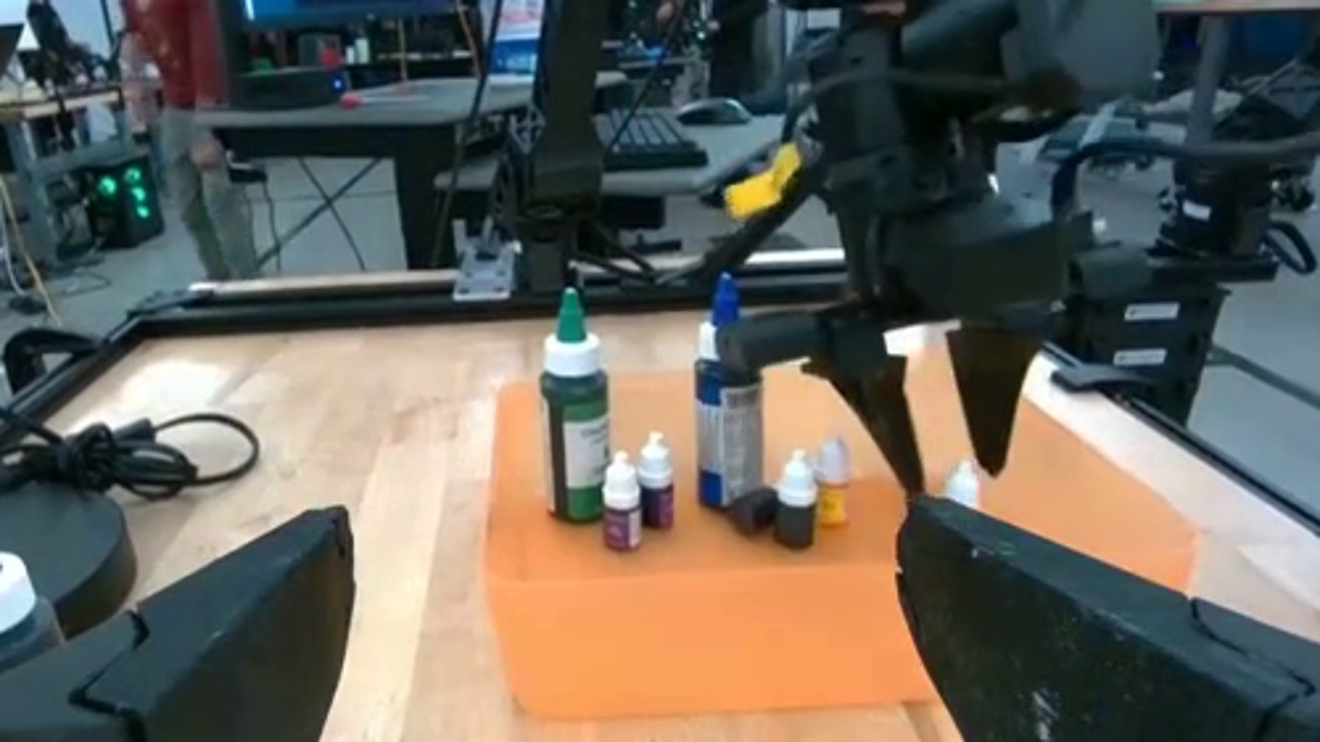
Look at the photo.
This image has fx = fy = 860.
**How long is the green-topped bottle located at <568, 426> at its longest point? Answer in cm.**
about 11.8 centimeters

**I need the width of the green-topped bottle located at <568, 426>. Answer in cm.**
about 3.1 centimeters

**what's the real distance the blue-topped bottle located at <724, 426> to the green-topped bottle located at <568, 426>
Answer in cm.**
about 7.5 centimeters

